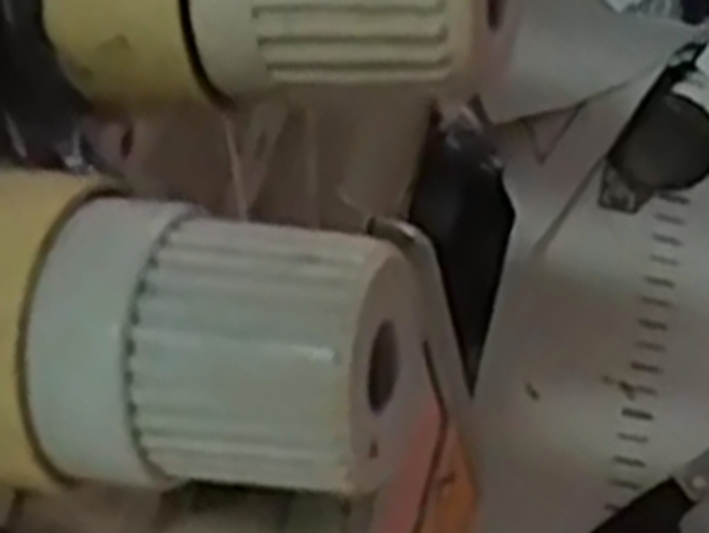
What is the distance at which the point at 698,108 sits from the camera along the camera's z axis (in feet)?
1.083

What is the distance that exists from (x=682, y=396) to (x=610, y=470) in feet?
0.068

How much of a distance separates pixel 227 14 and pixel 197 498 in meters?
0.088

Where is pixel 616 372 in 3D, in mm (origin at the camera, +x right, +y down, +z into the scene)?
(52, 21, 301)

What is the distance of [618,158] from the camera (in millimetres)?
324

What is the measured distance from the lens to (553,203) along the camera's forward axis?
315 millimetres

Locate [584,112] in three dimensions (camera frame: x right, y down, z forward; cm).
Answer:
(4.9, -3.2, 32.5)

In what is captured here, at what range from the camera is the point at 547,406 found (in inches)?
11.76

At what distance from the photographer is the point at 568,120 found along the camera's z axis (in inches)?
12.73

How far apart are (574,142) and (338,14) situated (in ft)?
0.698

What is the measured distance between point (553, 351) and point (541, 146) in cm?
4.4

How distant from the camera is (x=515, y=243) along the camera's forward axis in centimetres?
31.1

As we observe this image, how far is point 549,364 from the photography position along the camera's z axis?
30.2cm

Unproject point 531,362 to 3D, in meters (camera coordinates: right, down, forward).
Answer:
(0.035, 0.019, 0.302)

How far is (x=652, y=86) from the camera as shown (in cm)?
33.0

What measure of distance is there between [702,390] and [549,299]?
3.5 cm

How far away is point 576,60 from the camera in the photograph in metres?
0.331
